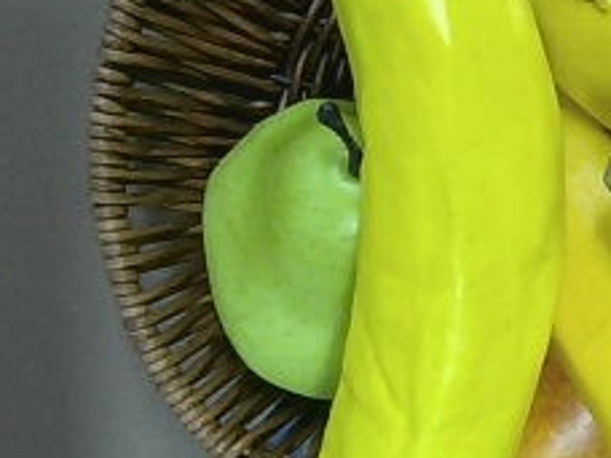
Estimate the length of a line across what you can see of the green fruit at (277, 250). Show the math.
True size ≈ 6.7 cm
Opposite edges: (267, 378), (289, 108)
Size in the image = √((289 - 267)² + (378 - 108)²) = 271 px
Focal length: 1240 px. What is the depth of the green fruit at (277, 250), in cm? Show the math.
Distance = focal length · true size / size in the image = 1240 · 6.7 / 271 = 30.7 cm
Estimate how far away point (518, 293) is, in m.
0.249
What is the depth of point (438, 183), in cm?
24.3
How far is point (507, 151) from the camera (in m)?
0.244
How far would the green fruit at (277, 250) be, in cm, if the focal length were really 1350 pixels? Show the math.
Distance = focal length · true size / size in the image = 1350 · 6.7 / 271 = 33.4 cm
